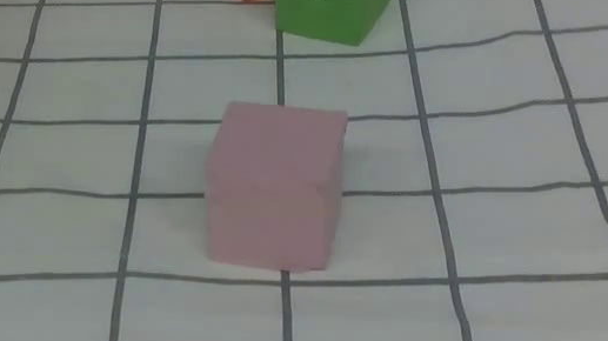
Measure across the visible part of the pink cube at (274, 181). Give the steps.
Physical span ~ 5.0 cm
Endpoints: (265, 267), (282, 107)
Span in pixels = sqrt((282 - 265)**2 + (267 - 107)**2) = 161 px
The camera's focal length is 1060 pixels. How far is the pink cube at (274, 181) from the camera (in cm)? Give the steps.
Distance = focal length * physical span / span in pixels = 1060 * 5.0 / 161 = 32.9 cm
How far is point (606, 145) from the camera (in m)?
0.365
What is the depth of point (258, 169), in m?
0.313
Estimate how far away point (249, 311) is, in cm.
32.2
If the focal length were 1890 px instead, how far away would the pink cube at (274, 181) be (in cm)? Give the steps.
Distance = focal length * physical span / span in pixels = 1890 * 5.0 / 161 = 58.7 cm
